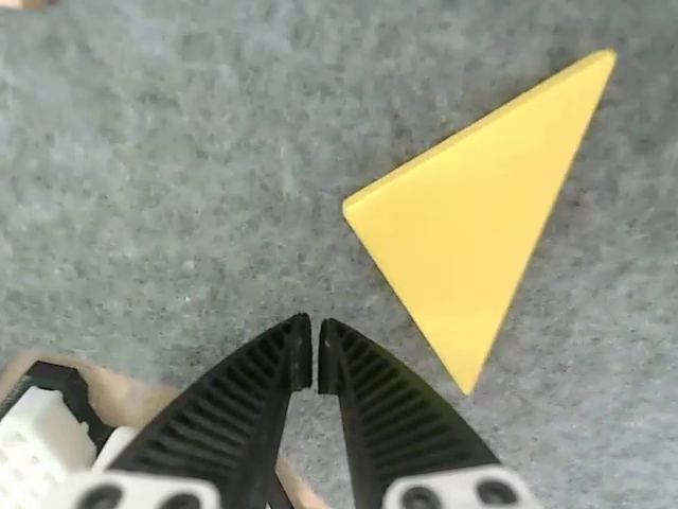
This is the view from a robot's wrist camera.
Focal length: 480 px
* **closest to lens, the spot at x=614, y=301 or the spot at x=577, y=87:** The spot at x=577, y=87
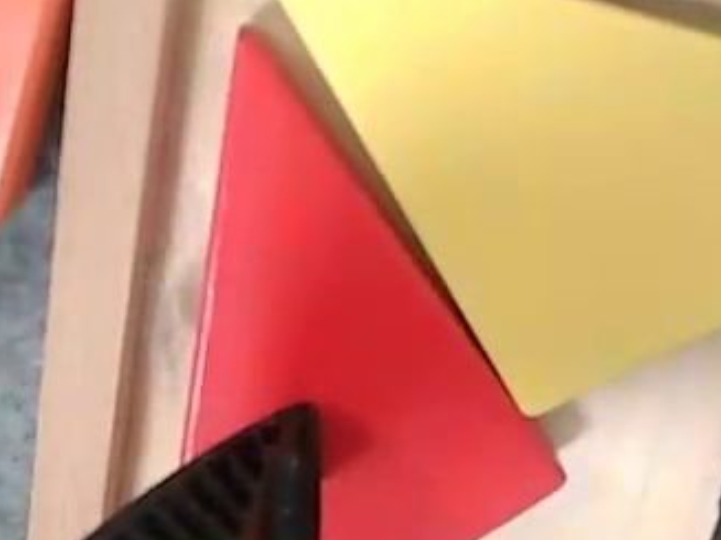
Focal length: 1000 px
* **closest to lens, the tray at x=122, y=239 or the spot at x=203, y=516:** The spot at x=203, y=516
